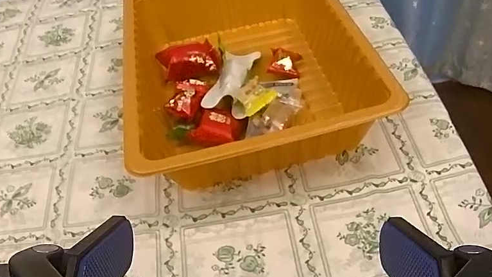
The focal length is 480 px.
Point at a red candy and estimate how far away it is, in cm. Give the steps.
Location: (181, 60)
Edge pixels: (162, 66), (220, 55)
Apparent span = sqrt((220 - 162)^2 + (66 - 55)^2) = 59 px
Actual span: about 6.0 cm
Depth = focal length * actual span / apparent span = 480 * 6.0 / 59 = 48.8 cm
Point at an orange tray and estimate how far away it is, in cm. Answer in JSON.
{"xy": [263, 8], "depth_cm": 54.9}
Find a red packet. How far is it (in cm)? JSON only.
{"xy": [284, 60], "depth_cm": 47.4}
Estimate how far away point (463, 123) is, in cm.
142.2
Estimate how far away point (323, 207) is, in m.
0.368
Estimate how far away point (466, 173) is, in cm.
37.4
